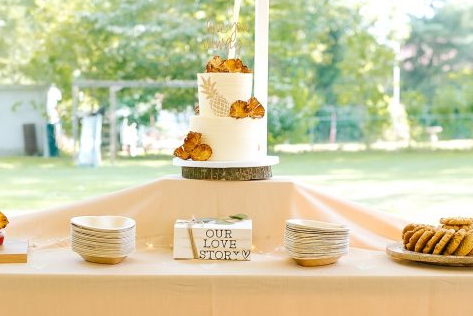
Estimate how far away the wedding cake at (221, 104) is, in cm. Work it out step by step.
Edges: (217, 55), (217, 166)
Real span ≈ 28.7 cm
Span in pixels = 166 − 55 = 111 px
Focal length ≈ 890 px
Distance from the camera = focal length × real span ÷ span in pixels = 890 × 28.7 ÷ 111 = 230.1 cm
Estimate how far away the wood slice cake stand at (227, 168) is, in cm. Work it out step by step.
Edges: (173, 164), (279, 161)
Real span ≈ 27.3 cm
Span in pixels = √((279 − 173)² + (164 − 161)²) = 106 px
Distance from the camera = focal length × real span ÷ span in pixels = 890 × 27.3 ÷ 106 = 229.2 cm
